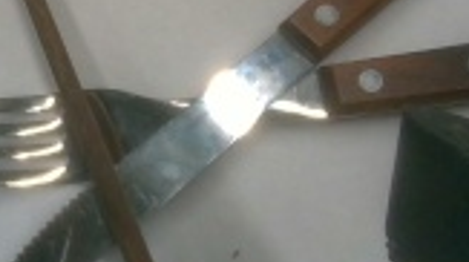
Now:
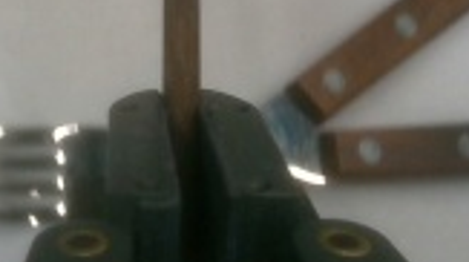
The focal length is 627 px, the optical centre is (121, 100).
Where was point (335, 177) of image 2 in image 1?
[336, 110]
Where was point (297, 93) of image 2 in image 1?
[291, 32]
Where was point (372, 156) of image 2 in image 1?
[374, 86]
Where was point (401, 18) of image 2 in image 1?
out of view
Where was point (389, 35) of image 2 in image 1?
out of view
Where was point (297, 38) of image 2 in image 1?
out of view
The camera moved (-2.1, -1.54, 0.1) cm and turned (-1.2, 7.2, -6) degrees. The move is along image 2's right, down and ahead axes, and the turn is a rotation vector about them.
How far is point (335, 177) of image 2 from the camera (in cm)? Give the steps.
Match in image 1: (336, 110)
Lens distortion: small
Corrected for the turn = (336, 110) rotated by (1.2, -7.2, 6) degrees = (250, 114)
Disparity in x = 250 − 335 = -85 px
Pixels from centre = 250 − 121 = 129 px
Depth = (focal length × move right − pixels from centre × move ahead) / disparity = (627 × (-2.1) − 129 × 0.1) / (-85) = (-1316.7 − 12.9) / (-85) = -1329.6 / (-85) = 15.6 cm
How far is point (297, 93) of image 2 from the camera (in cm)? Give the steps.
Match in image 1: (291, 32)
Lens distortion: small
Corrected for the turn = (291, 32) rotated by (1.2, -7.2, 6) degrees = (216, 34)
Disparity in x = 216 − 297 = -81 px
Pixels from centre = 216 − 121 = 95 px
Depth = (focal length × move right − pixels from centre × move ahead) / disparity = (627 × (-2.1) − 95 × 0.1) / (-81) = (-1316.7 − 9.5) / (-81) = -1326.2 / (-81) = 16.4 cm
